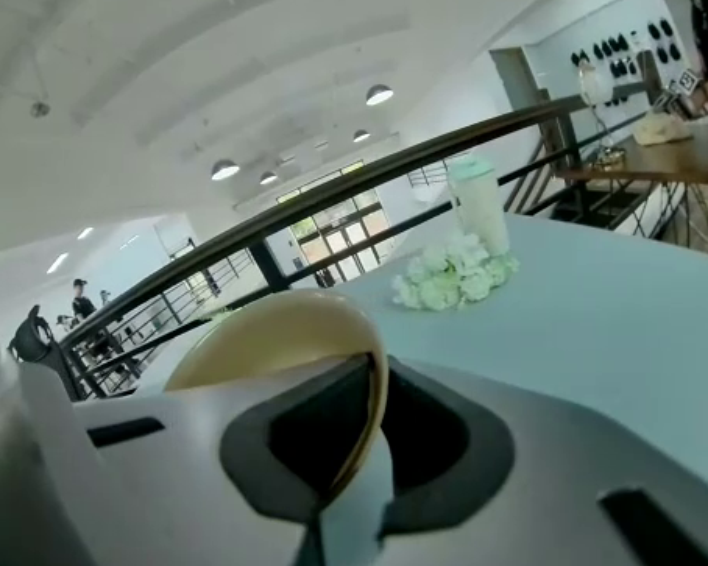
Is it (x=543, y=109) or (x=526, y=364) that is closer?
(x=526, y=364)

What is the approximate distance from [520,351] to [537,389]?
0.167ft

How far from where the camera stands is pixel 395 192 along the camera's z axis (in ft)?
21.68

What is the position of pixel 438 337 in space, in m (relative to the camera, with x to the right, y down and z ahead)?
(0.112, 0.076, 0.305)

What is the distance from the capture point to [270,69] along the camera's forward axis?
2.87 m

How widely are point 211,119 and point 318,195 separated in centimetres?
472.0

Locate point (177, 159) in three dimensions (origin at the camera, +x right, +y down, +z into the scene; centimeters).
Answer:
(-387.1, -245.3, 396.7)

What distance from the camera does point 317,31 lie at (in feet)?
7.72

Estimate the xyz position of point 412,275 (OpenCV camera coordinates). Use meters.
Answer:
(0.093, -0.011, 0.367)

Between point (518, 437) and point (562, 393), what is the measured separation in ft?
0.18

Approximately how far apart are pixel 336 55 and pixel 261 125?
227.0 centimetres

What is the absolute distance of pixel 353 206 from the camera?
692.9cm

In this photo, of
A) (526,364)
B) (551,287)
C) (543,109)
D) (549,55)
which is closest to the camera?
(526,364)

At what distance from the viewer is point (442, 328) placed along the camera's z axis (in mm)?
318

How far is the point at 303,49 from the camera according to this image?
2.65 m

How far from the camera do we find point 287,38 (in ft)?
7.59

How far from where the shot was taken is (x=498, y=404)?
189mm

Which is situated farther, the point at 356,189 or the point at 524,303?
the point at 356,189

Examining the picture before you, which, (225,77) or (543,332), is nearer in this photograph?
(543,332)

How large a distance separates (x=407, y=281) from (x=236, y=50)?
416.2 cm

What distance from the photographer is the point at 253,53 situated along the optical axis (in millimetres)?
2396

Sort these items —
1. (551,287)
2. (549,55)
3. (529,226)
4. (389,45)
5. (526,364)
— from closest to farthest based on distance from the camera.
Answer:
(526,364), (551,287), (529,226), (549,55), (389,45)

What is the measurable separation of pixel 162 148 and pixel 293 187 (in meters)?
3.47
